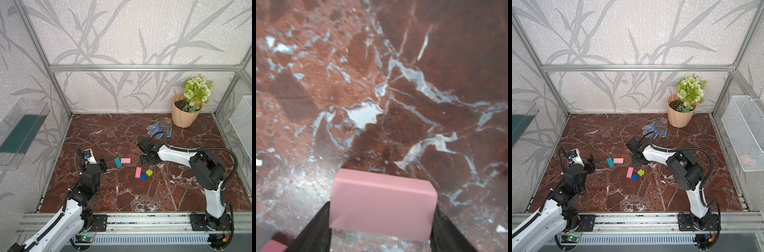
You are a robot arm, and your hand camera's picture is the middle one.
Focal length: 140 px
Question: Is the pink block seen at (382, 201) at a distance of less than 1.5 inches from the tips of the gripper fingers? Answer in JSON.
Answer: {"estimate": true}

